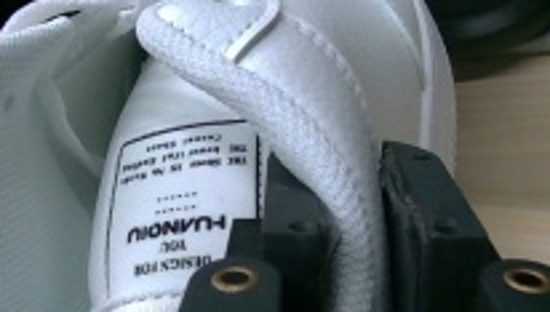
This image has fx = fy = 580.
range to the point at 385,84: 5.8 in
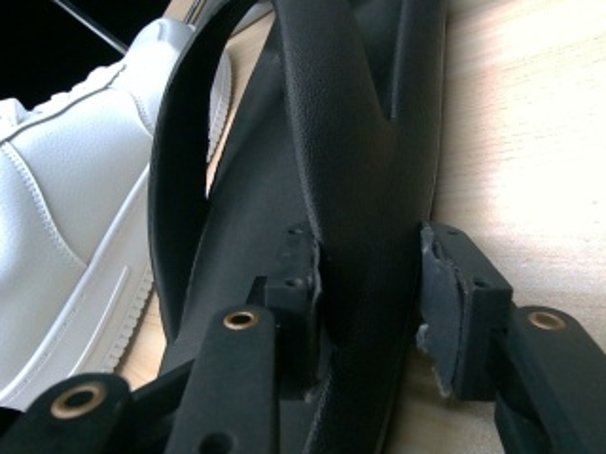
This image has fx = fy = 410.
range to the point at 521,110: 4.8 in
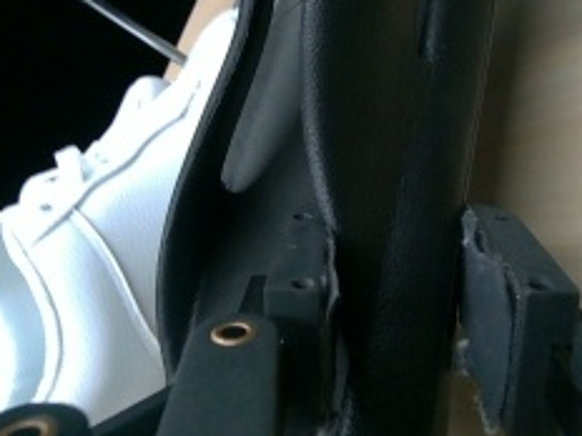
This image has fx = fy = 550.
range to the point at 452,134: 3.8 in
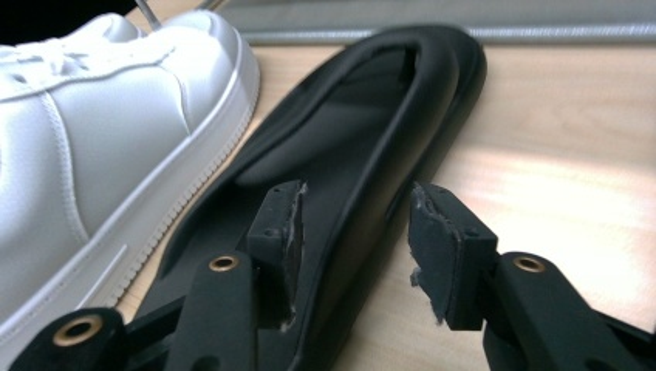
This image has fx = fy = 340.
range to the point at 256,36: 12.7 in
